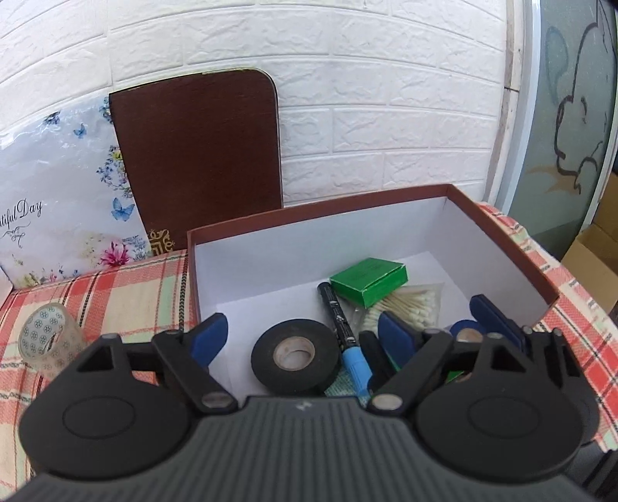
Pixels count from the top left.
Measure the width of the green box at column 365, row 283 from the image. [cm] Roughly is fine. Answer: Around 7cm across.
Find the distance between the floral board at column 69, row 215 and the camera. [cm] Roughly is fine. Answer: Close to 31cm.
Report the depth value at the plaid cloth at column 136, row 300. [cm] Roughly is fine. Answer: Looks like 31cm.
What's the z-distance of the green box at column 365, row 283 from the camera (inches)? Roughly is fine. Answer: 11in.
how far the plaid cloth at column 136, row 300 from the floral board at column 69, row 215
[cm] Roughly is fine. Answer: approx 17cm
